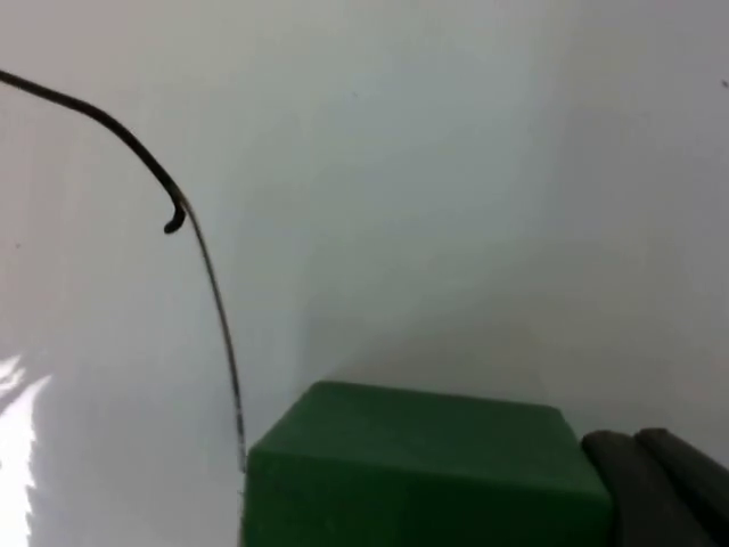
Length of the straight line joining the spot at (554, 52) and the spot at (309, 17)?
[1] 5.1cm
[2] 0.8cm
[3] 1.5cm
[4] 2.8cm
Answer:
1
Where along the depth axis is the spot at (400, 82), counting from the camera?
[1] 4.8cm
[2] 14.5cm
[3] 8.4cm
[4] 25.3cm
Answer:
2
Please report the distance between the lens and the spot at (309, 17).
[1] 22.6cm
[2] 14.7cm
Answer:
2
